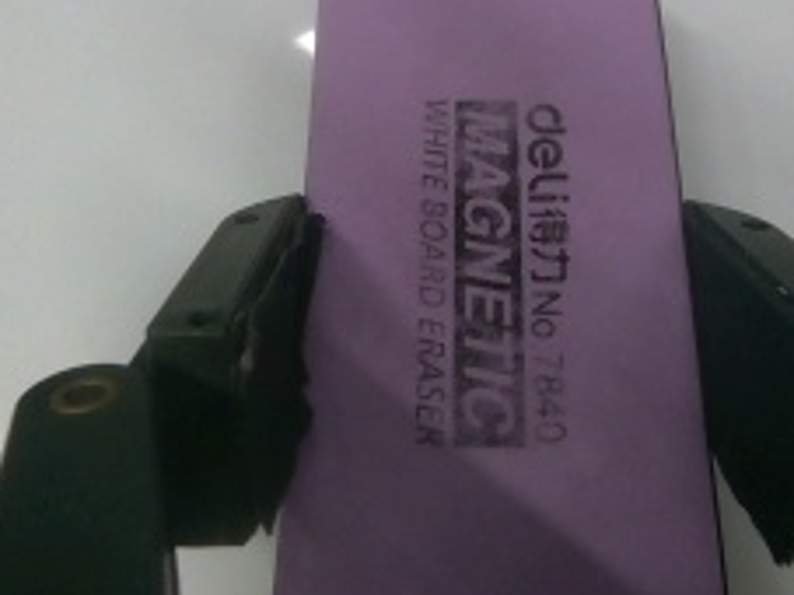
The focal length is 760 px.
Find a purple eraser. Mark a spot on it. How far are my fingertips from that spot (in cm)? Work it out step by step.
Where the fingertips would meet: pixel (475, 264), depth ≈ 11.2 cm
Purple eraser: pixel (501, 505), depth ≈ 7.8 cm
Ahead = object depth - fingertip depth = 7.8 - 11.2 = -3.4 cm
Right of the fingertips ≈ 0.0 cm
Down from the fingertips ≈ 2.3 cm
Total distance = √(ahead² + right² + down²) = √((-3.4)² + 0.0² + 2.3²) = 4.1 cm
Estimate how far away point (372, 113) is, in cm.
9.4
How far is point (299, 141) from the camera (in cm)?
13.9
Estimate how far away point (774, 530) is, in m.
0.073
